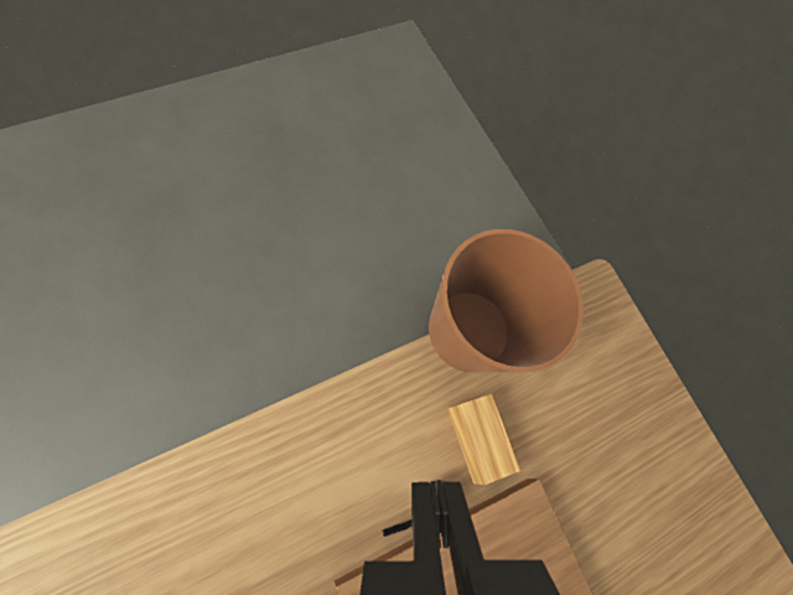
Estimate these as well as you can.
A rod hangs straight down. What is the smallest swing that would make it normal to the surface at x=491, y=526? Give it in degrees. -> 0°
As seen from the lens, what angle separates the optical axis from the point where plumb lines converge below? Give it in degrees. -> 22°
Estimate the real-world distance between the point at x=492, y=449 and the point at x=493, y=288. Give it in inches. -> 4 inches
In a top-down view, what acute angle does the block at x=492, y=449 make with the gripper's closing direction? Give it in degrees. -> 72°
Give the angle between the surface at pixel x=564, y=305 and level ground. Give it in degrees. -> 80°
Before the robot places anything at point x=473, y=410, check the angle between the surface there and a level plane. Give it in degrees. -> 0°
